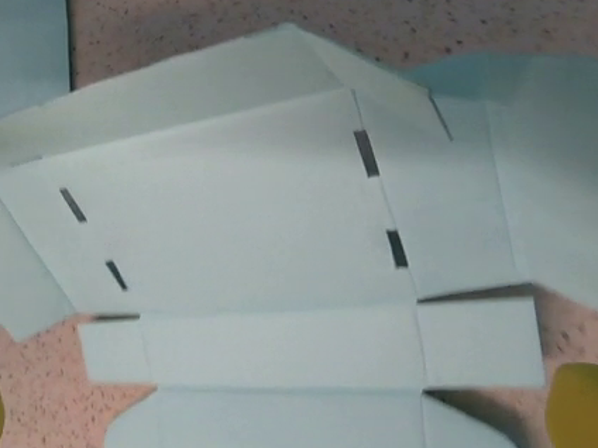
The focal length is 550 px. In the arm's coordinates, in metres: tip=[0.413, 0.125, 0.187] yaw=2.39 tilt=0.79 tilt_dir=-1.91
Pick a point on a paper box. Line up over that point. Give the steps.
Paper box: pixel (234, 216)
Where the gripper would land: (415, 350)
Gap right in the image ≈ -0.064 m
Gap up in the image ≈ 0.057 m
Image right, in the arm's axes = (cos(yaw), sin(yaw)) = (cos(2.39), sin(2.39)) = (-0.731, 0.683)
Image up, in the arm's axes = (-sin(yaw), cos(yaw)) = (-0.683, -0.731)
Move = gap right * image right + gap up * image up = -0.064 * (-0.731, 0.683) + 0.057 * (-0.683, -0.731) = (0.008, -0.085) m
New position = tip + move = (0.413, 0.125) + (0.008, -0.085) = (0.421, 0.040) m
Distance to move = sqrt(0.008^2 + (-0.085)^2) = 0.085 m
Lined up before moving (within 0.02 m)? 0.085 >= 0.02, so no
